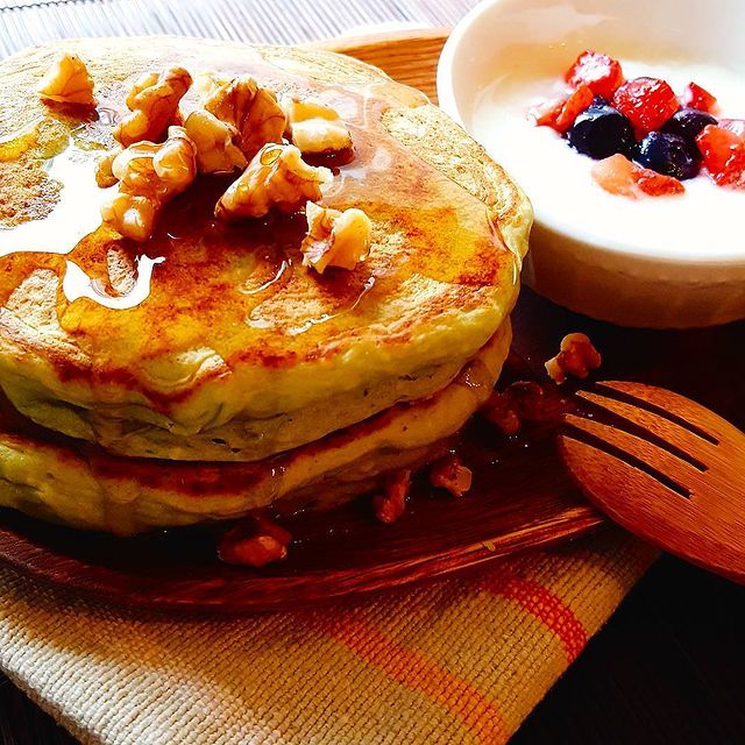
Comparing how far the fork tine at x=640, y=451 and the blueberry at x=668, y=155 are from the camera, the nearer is the fork tine.
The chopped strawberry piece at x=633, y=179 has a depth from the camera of 31cm.
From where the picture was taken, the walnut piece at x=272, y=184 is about 24cm away.
